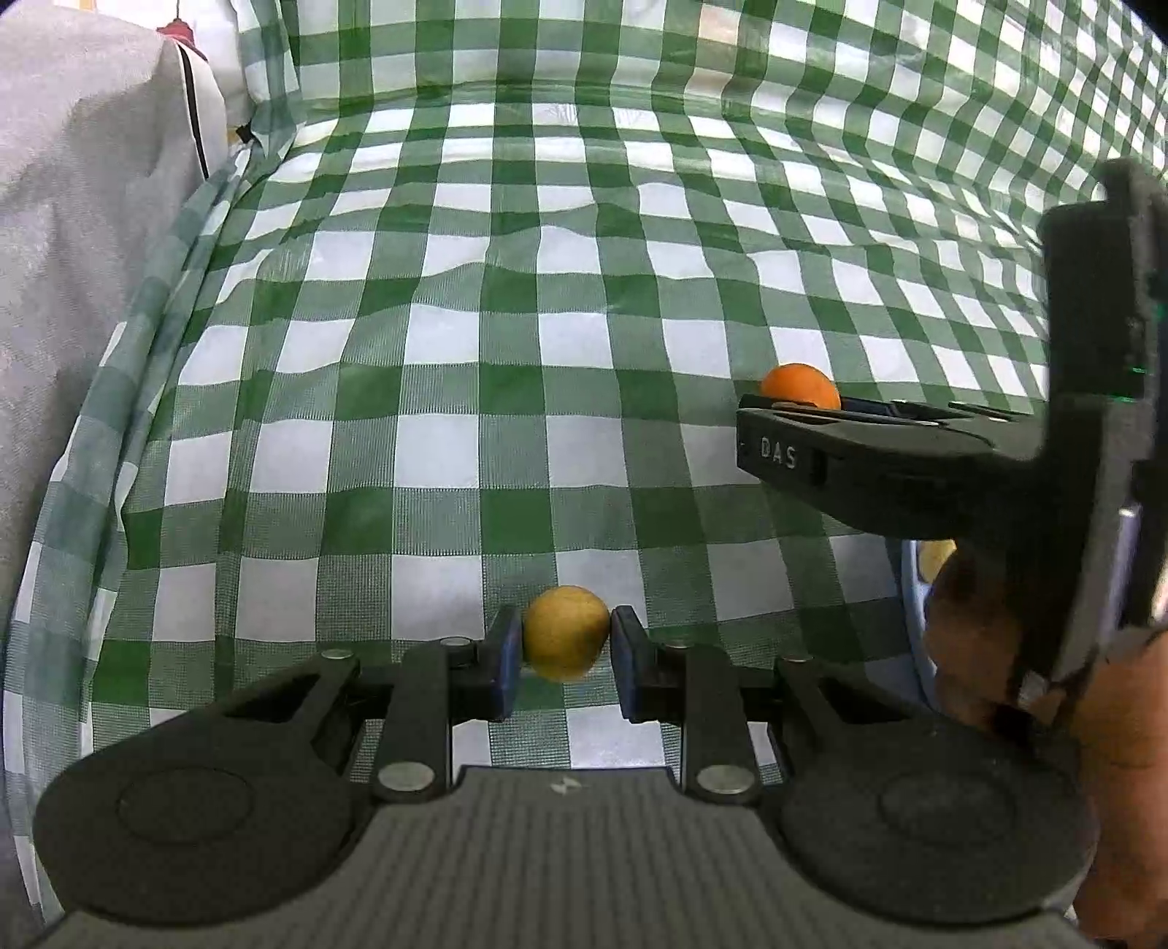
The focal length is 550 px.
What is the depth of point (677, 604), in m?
0.20
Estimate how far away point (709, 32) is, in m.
0.30
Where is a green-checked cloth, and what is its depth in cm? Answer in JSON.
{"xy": [436, 360], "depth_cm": 23.0}
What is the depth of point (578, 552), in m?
0.21
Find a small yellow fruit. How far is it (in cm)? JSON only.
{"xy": [566, 624], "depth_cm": 13.8}
